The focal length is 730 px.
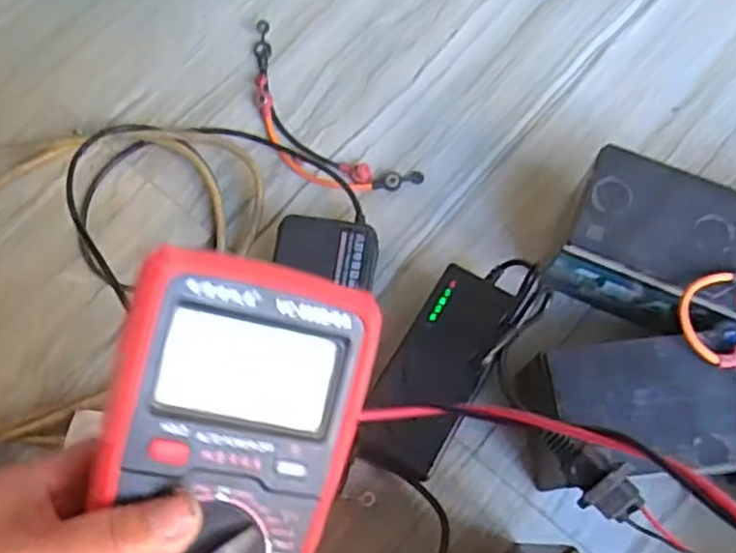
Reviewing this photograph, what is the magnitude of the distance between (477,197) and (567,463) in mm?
268

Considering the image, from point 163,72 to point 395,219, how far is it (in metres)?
0.278

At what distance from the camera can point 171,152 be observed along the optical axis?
0.680 m

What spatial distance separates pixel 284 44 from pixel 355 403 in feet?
1.764

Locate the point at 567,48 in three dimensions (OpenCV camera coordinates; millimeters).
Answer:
(194, -223, 726)

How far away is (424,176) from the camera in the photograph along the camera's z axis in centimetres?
67.7

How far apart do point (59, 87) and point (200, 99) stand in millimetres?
144

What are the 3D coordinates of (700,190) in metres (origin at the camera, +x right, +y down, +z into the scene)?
(0.253, -0.065, 0.575)

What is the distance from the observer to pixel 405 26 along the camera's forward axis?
739 mm

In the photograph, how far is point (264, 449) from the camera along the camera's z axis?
0.848ft

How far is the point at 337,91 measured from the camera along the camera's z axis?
70.7 cm

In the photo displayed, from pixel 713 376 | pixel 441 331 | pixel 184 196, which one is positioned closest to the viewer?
pixel 713 376

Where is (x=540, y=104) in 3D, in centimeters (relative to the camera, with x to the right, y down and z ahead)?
(16.3, -16.3, 70.4)

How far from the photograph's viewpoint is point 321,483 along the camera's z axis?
268 millimetres

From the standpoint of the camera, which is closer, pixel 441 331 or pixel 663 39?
pixel 441 331

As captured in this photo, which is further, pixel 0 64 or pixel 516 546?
pixel 0 64

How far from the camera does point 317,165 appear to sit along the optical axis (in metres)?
0.679

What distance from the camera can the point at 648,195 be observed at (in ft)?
1.875

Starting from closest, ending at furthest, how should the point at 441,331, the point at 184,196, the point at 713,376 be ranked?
the point at 713,376 < the point at 441,331 < the point at 184,196

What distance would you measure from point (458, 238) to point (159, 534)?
1.536 feet

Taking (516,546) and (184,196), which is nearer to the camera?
(516,546)

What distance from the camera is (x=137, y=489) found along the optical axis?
24.6cm

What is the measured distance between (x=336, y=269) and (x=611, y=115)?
31.7cm
